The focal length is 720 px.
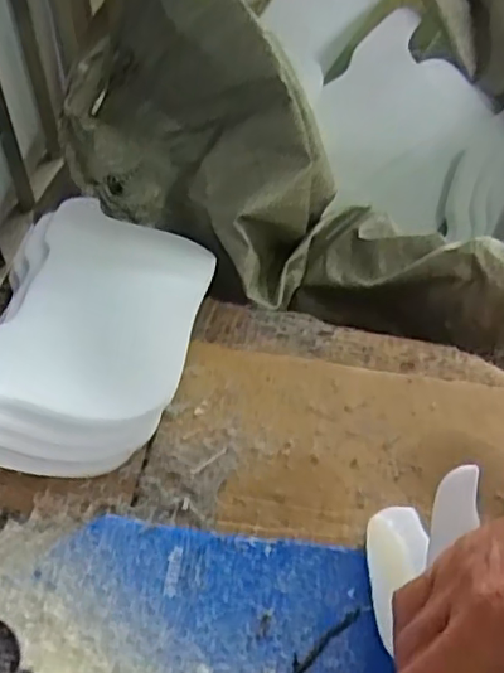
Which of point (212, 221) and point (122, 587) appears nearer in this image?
point (122, 587)

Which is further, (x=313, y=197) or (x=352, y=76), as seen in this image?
(x=352, y=76)

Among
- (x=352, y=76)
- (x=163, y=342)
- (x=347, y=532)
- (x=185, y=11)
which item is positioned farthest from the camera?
(x=352, y=76)

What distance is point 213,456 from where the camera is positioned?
1.425ft

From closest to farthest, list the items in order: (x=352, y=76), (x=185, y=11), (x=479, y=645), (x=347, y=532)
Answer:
(x=479, y=645)
(x=347, y=532)
(x=185, y=11)
(x=352, y=76)

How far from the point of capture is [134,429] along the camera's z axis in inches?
16.66

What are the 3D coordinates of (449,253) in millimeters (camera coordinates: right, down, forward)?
(141, -59, 529)

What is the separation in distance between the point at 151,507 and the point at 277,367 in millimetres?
128

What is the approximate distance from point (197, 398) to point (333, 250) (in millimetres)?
188

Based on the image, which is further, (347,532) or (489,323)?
(489,323)

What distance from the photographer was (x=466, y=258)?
1.729 feet

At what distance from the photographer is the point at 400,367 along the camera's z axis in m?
0.495

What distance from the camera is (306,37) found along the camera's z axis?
0.867m

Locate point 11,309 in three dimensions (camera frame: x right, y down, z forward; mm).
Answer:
(-162, -18, 476)

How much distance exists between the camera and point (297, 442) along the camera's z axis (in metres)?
0.445

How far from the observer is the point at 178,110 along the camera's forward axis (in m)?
0.584

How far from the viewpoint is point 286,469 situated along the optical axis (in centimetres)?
43.4

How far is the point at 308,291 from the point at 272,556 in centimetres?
23.8

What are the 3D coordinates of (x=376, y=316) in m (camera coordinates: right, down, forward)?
(0.099, -0.016, 0.587)

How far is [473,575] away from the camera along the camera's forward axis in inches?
11.62

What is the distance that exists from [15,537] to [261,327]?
0.715 ft

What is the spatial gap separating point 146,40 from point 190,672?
0.458 m

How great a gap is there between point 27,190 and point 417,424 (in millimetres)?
592
